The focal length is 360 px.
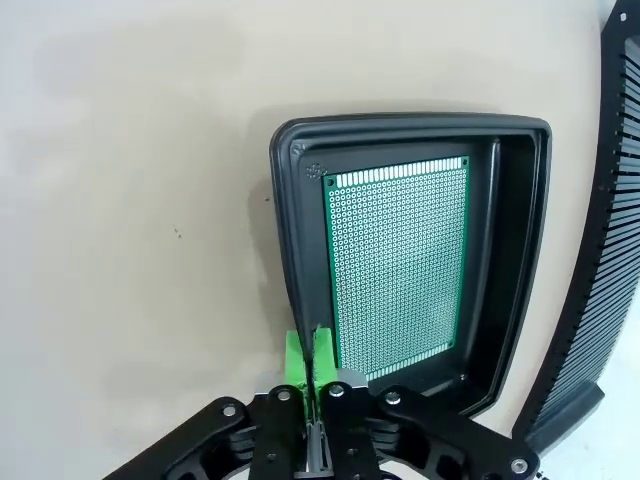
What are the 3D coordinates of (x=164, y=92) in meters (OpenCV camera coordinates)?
(-0.052, -0.051, 0.107)

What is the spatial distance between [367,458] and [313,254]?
85 millimetres

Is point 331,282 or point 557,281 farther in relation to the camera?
point 557,281

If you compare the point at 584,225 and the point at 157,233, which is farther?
the point at 584,225

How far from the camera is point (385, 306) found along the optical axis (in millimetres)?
167

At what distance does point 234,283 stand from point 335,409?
68 mm

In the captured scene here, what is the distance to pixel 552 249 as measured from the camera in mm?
226

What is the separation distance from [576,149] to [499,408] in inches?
9.17

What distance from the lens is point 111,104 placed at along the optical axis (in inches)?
3.98

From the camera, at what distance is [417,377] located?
19.7 centimetres

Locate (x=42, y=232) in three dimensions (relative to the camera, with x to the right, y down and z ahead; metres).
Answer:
(-0.100, -0.005, 0.104)

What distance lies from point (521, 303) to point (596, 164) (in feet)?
0.493

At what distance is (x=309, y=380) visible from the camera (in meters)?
0.122

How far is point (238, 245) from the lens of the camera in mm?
136

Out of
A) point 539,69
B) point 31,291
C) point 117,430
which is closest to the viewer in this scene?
point 31,291

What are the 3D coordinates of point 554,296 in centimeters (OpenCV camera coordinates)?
(19.4, 4.2, 25.2)

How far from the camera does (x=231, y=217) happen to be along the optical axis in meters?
0.132

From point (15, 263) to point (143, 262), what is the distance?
0.054 metres

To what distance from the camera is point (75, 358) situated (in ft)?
0.404

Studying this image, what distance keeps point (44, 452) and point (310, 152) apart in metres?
0.204

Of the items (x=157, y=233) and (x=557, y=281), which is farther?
(x=557, y=281)

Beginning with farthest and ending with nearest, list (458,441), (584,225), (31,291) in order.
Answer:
1. (584,225)
2. (31,291)
3. (458,441)

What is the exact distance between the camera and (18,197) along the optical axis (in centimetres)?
9.6
